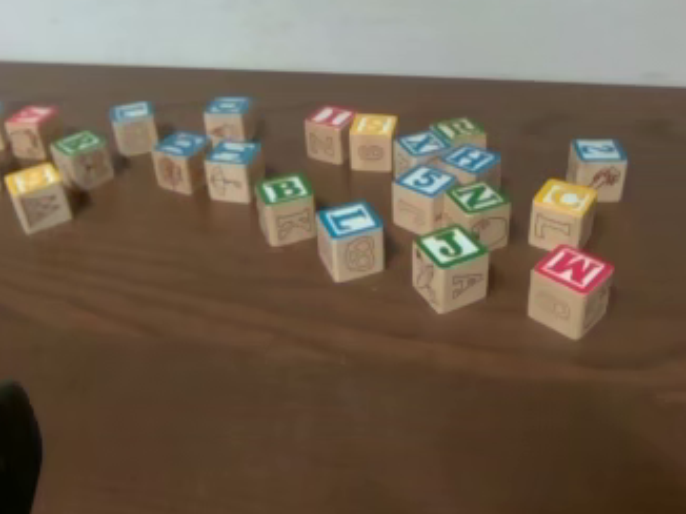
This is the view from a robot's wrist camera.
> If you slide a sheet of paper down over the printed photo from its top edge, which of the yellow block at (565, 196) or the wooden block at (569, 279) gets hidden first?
The yellow block
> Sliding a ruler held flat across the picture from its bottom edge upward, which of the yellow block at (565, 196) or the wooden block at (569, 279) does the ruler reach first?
The wooden block
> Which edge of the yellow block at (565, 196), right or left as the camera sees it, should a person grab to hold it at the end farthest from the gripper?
Right
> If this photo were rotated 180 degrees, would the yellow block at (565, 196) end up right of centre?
No
